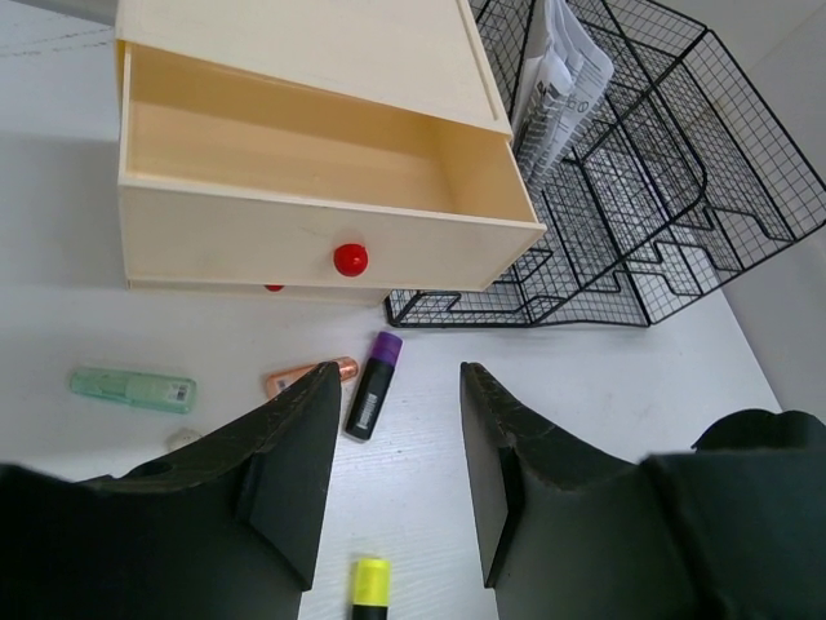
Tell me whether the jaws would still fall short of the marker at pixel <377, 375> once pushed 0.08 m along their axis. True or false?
true
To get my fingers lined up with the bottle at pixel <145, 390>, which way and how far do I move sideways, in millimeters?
198 mm left
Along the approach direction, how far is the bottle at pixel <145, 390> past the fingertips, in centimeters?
11.4 cm
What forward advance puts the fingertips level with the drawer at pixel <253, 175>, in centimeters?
18.9 cm
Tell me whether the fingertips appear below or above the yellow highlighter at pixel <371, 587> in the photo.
above
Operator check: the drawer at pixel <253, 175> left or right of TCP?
left
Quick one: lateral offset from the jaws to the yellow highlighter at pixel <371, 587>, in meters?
0.029 m left
